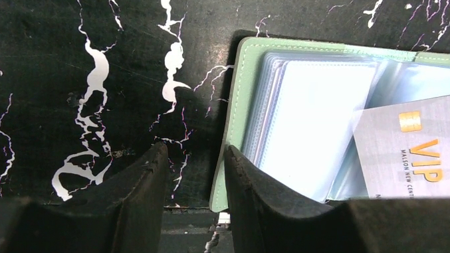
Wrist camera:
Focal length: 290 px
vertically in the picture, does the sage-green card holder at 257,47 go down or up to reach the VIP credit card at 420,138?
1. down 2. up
1
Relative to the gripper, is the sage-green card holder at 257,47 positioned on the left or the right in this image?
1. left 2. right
2
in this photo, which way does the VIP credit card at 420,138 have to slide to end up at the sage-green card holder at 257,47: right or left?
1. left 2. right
1
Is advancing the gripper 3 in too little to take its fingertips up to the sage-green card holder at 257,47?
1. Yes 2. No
2
